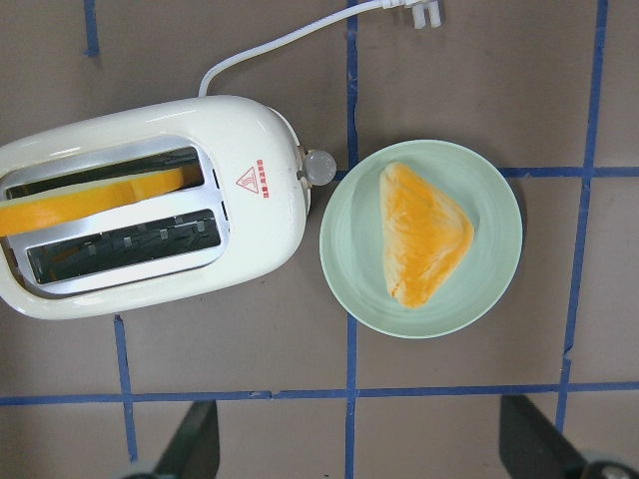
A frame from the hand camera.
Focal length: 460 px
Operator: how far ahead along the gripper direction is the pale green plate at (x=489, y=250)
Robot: I'd say 12.1 in.
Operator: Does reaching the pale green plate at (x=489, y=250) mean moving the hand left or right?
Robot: Right, judging by the image.
